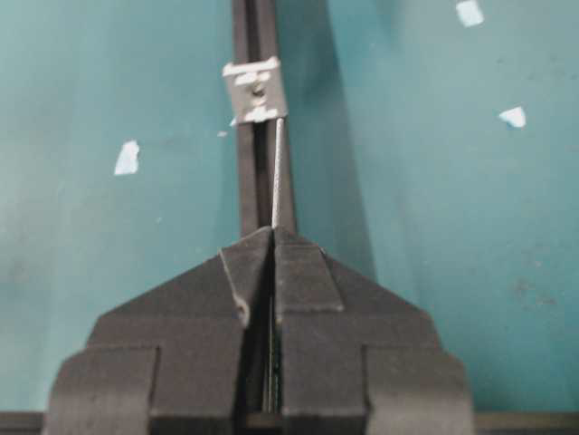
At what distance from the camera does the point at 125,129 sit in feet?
0.952

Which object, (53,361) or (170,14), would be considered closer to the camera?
(53,361)

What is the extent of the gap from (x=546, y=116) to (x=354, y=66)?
0.094 meters

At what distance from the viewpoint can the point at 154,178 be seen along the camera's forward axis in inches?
10.69

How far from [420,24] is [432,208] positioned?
114 mm

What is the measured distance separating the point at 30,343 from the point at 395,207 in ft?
0.523

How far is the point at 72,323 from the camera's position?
23.7 centimetres

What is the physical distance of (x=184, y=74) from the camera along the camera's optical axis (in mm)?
305

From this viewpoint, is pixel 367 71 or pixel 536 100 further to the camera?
pixel 367 71

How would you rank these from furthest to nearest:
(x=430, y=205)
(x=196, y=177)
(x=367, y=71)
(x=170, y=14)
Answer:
(x=170, y=14) → (x=367, y=71) → (x=196, y=177) → (x=430, y=205)

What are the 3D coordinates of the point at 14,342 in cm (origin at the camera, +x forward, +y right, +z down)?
(23.6, -10.9, 4.7)

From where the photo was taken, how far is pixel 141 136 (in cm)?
28.6

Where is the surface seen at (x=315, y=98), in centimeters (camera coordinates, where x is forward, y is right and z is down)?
(28.7, 1.4, -6.2)

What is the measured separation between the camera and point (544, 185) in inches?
9.67

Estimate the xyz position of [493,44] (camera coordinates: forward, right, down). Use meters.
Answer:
(0.292, 0.103, -0.090)

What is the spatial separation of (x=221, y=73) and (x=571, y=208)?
17.7cm

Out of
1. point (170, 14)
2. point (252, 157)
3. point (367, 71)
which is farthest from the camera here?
point (170, 14)

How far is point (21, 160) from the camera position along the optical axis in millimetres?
287

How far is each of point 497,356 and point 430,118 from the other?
115mm

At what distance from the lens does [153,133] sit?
28.6cm

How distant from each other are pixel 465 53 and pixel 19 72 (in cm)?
23.6

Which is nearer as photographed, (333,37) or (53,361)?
(53,361)

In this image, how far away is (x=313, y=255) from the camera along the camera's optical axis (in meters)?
0.121
